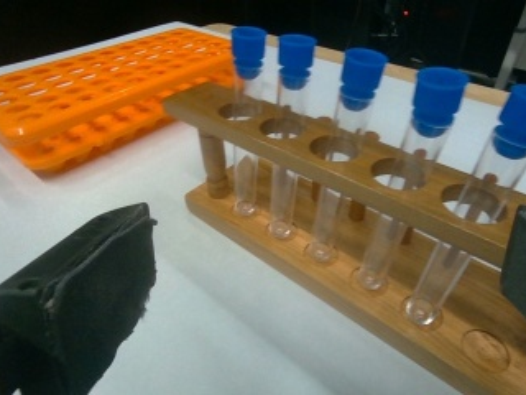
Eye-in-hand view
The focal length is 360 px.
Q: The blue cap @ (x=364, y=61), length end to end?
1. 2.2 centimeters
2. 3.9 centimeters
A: 1.
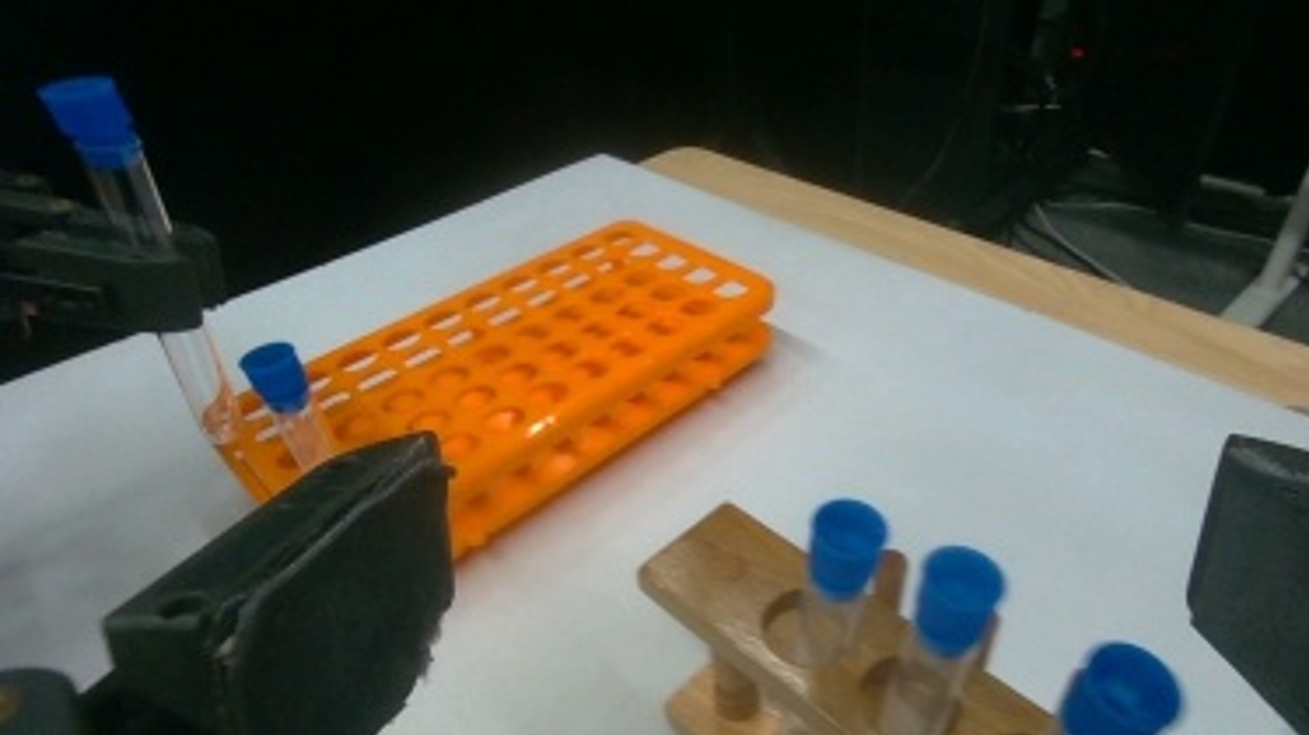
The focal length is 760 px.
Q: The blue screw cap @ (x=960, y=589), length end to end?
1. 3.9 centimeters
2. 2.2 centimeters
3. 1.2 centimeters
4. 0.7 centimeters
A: 2.
